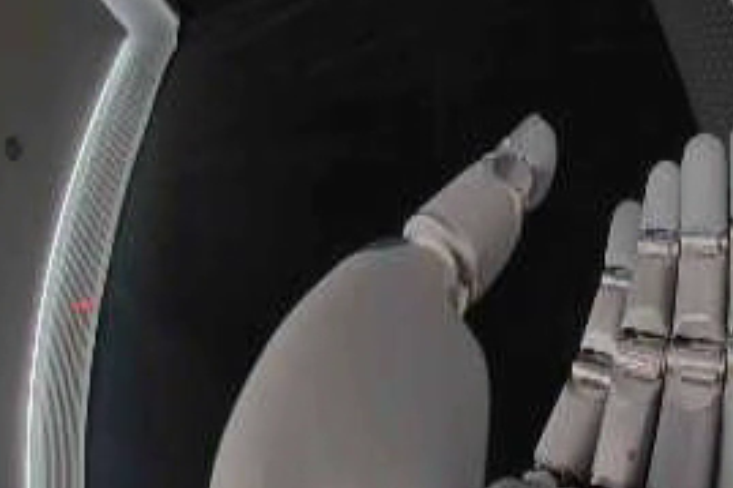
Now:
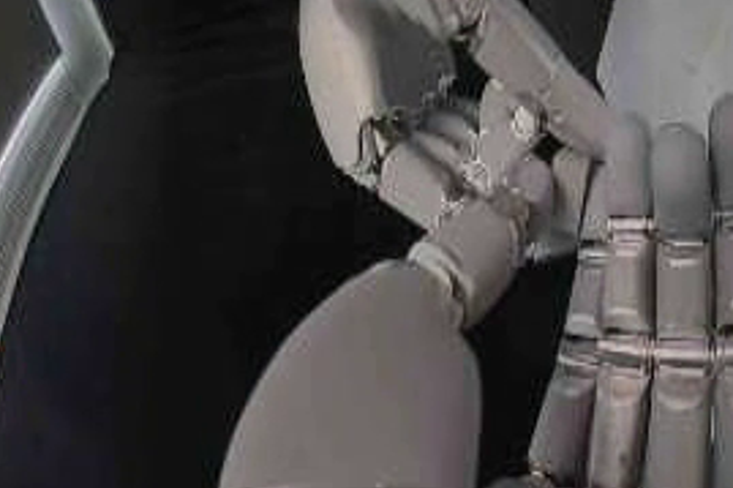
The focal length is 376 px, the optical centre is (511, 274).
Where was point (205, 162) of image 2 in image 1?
[289, 77]
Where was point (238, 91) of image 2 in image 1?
[311, 10]
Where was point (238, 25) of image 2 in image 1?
out of view
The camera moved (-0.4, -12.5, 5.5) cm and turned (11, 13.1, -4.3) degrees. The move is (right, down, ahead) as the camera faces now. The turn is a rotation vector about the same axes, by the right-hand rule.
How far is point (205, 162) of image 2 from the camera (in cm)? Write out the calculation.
In image 1: (289, 77)
Lens distortion: too large to triangulate
Estimated depth: about 93.1 cm
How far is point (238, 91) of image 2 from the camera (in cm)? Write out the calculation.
In image 1: (311, 10)
Lens distortion: too large to triangulate
Estimated depth: about 102.4 cm
